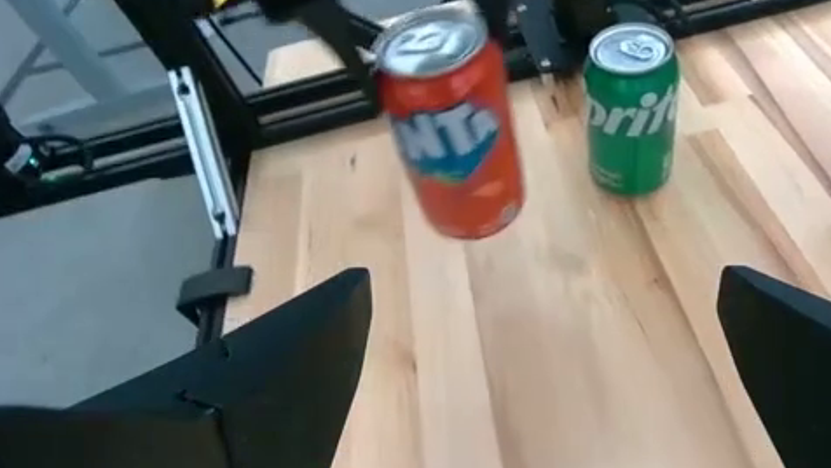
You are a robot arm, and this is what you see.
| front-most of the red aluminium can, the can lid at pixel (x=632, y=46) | the red aluminium can |
